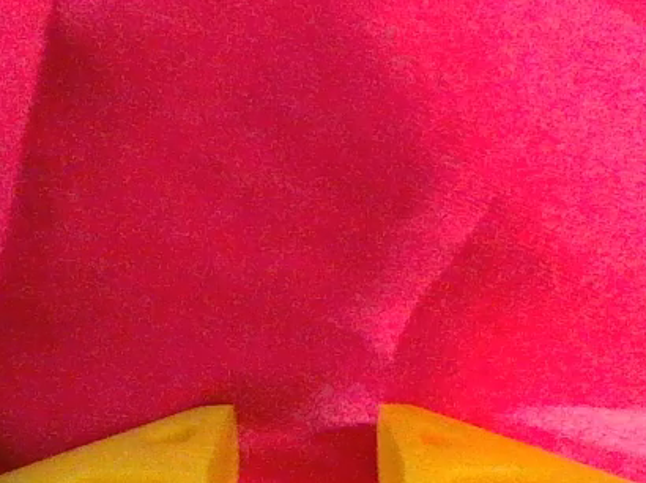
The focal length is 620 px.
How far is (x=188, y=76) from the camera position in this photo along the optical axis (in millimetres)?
72

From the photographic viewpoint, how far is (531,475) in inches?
2.83

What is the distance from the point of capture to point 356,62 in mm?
73

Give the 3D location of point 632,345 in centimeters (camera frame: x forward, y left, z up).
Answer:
(8.6, -4.2, -1.4)

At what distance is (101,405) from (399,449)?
0.039 m

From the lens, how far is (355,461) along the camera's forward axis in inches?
3.55

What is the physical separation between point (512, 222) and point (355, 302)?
0.023 meters

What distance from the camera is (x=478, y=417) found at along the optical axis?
3.54 inches

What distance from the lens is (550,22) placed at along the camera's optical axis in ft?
0.249

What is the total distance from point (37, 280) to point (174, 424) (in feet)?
0.085

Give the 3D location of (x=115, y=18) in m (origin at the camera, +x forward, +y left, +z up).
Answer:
(0.068, 0.024, 0.025)

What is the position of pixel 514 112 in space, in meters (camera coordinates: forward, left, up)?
(0.078, -0.024, 0.016)

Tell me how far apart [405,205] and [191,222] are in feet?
0.090

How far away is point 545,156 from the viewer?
0.263ft

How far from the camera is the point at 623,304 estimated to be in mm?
83

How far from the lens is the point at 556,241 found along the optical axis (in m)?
0.080

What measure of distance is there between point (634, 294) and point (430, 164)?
3.2 centimetres

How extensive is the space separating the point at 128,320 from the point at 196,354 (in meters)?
0.010

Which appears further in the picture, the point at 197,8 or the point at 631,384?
the point at 631,384
